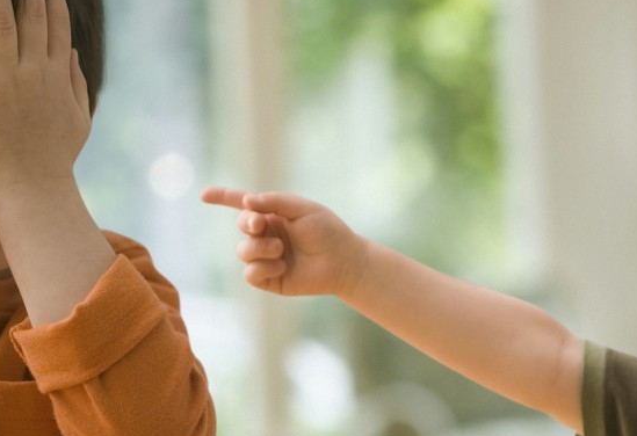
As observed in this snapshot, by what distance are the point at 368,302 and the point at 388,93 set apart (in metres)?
3.81

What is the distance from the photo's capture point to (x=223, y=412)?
4545 millimetres

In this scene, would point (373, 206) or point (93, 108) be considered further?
point (373, 206)

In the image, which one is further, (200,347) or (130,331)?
(200,347)

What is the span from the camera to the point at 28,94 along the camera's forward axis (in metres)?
0.84

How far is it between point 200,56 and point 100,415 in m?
3.91

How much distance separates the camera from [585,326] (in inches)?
188

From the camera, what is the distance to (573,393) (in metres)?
1.03

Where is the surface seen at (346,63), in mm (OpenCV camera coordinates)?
(100, -546, 4761)

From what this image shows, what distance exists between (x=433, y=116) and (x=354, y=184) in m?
0.39

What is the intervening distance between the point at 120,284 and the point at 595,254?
4119 millimetres

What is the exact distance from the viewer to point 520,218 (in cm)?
485

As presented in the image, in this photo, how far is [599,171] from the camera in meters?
4.78

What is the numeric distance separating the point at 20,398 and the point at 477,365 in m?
0.35

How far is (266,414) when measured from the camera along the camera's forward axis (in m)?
4.57

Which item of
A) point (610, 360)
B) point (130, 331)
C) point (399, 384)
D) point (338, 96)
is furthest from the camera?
point (338, 96)

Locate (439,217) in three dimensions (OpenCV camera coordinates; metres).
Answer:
(0.43, 0.00, 4.77)

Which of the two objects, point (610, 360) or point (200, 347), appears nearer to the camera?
point (610, 360)

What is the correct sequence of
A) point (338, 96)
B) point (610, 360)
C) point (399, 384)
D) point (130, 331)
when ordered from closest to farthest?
point (130, 331) → point (610, 360) → point (399, 384) → point (338, 96)

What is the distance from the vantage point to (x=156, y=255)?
4.45 metres

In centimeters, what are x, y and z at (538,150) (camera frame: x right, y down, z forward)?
(79, -24, 479)

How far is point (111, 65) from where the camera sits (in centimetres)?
460

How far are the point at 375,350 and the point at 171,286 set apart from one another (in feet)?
10.1
